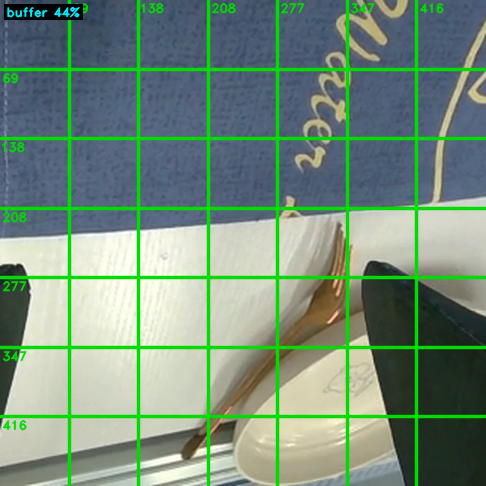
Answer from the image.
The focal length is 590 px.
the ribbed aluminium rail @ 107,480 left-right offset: 5.7 centimeters left
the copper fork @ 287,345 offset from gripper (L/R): 5.5 centimeters right
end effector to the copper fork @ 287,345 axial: 7.6 centimeters
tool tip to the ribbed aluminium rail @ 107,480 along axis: 2.9 centimeters
